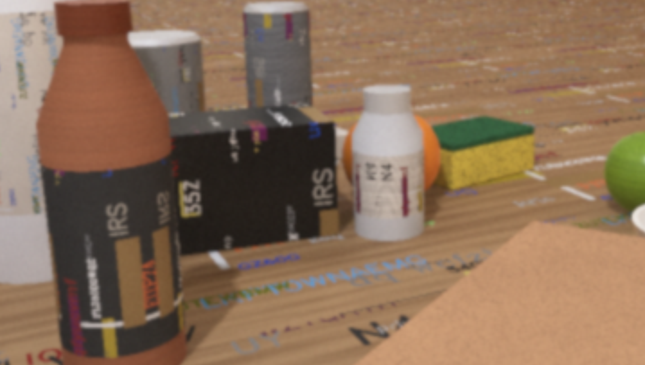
Between the box at pixel (x=254, y=177) and the spot at pixel (x=105, y=26), how far is it in mm? A rough figure will do.
192 millimeters
Between the bottle at pixel (x=2, y=0) and the spot at pixel (x=545, y=24), how far is it in mm? A rough figure will do.
1448 millimeters
Between the spot at pixel (x=590, y=333) and the spot at pixel (x=552, y=168), how far is it in mm? A rough figure will do.
395 millimeters
Between the spot at pixel (x=130, y=274) and the spot at pixel (x=489, y=164), how far is it in mm? A rough figure will do.
353 millimeters
Estimate the camera's range to the bottle at pixel (x=2, y=0). (Unit: mm) A rough figure will do.
459 millimeters
